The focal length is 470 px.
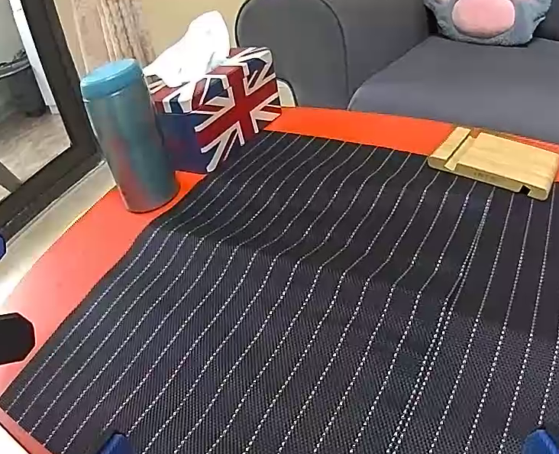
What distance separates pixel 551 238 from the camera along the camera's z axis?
0.360m

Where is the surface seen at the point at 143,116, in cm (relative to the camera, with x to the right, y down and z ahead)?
(-13.6, -11.3, 45.0)

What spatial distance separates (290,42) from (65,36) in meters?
1.088

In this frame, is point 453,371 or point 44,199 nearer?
point 453,371

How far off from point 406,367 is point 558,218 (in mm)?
222

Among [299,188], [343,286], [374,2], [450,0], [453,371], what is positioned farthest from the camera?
[450,0]

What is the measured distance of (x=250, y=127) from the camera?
58.1 centimetres

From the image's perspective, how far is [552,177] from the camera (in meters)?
0.410

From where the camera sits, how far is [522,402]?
9.85 inches

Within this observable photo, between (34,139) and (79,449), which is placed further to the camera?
(34,139)

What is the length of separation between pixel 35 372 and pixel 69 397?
0.176 ft

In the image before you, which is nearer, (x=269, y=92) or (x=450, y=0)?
(x=269, y=92)

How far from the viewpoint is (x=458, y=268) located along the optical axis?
352 mm

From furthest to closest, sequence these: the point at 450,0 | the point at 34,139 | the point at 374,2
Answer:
the point at 34,139 > the point at 450,0 > the point at 374,2

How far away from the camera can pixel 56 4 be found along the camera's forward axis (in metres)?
1.362

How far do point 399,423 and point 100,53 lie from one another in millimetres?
1480

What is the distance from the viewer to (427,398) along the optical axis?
10.60 inches

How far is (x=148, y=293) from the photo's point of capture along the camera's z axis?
39.5cm

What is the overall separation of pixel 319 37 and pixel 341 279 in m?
0.521

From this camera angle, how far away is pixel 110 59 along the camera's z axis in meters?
1.396

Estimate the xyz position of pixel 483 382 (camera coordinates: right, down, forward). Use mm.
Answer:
(130, 97, 268)

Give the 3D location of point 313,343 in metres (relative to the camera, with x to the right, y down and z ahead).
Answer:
(0.023, 0.081, 0.321)

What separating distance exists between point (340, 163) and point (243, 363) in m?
0.266
